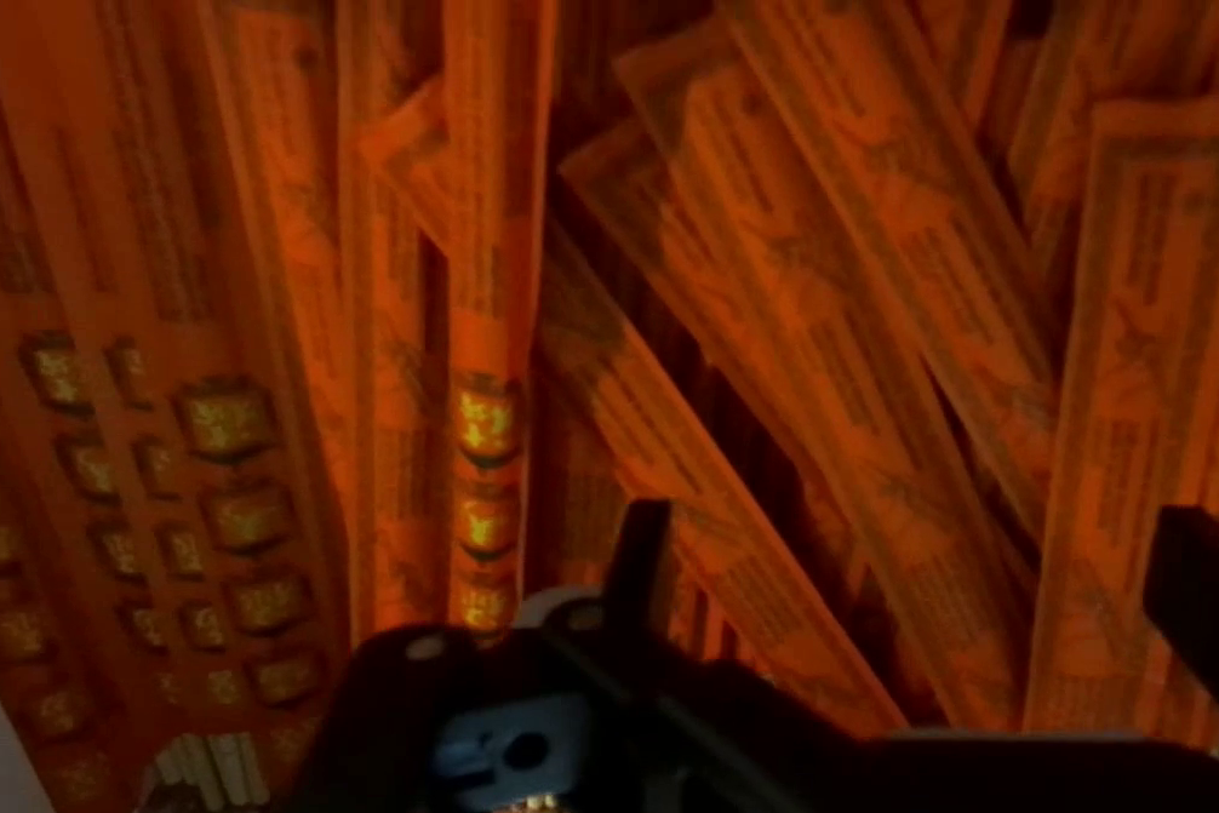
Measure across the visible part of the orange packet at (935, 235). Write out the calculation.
Actual size ≈ 2.6 cm
Opposite edges: (866, 273), (1000, 200)
Apparent size = √((1000 − 866)² + (273 − 200)²) = 153 px
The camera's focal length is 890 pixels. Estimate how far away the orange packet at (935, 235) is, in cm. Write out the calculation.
Depth = focal length × actual size / apparent size = 890 × 2.6 / 153 = 15.1 cm
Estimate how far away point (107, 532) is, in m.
0.222
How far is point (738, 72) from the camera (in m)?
0.149
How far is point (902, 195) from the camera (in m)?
0.153
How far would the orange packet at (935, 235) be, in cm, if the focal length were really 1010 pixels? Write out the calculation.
Depth = focal length × actual size / apparent size = 1010 × 2.6 / 153 = 17.2 cm
